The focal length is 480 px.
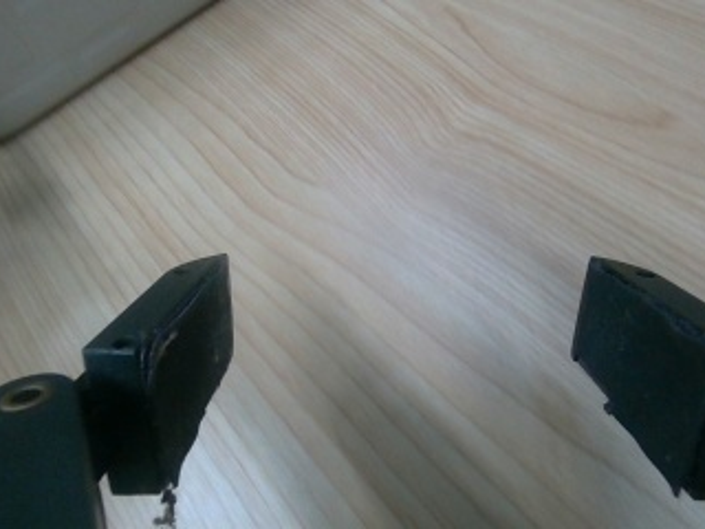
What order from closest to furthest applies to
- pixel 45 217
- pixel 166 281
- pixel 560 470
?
pixel 166 281, pixel 560 470, pixel 45 217

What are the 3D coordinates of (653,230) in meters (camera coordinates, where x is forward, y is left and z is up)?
(0.134, -0.085, 0.010)

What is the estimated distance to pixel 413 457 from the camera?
0.383 feet

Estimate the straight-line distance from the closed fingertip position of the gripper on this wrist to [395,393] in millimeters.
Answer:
30

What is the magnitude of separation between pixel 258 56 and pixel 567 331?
164mm

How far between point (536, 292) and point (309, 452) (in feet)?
0.24

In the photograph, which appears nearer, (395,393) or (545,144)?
(395,393)

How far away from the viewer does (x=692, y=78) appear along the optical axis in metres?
0.16

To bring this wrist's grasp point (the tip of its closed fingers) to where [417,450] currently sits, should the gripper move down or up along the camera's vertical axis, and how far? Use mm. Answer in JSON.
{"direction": "down", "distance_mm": 39}

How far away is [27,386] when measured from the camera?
65 millimetres

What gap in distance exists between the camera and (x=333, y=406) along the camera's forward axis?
0.13 meters

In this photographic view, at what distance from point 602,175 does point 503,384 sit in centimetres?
7.4

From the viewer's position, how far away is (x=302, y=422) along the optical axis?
0.412ft

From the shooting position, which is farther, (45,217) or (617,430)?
(45,217)

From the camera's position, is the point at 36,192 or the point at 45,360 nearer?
the point at 45,360

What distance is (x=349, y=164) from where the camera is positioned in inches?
6.52

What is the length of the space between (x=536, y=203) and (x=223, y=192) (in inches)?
4.11

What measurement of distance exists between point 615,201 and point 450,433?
3.30 inches

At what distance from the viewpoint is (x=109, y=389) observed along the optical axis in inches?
2.56

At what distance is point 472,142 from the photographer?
16.1cm

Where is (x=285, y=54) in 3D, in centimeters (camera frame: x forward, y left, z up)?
(20.1, 2.8, 8.9)

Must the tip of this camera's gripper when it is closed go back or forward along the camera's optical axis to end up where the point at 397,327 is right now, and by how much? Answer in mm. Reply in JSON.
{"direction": "forward", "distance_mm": 22}

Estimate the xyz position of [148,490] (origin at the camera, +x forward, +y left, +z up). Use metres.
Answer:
(0.069, 0.029, -0.033)

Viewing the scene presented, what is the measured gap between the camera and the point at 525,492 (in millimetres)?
109

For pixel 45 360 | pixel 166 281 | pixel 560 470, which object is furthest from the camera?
pixel 45 360

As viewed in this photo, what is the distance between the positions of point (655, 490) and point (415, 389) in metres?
0.06

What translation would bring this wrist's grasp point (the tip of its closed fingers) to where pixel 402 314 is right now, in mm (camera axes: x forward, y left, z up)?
(23, -4, -8)
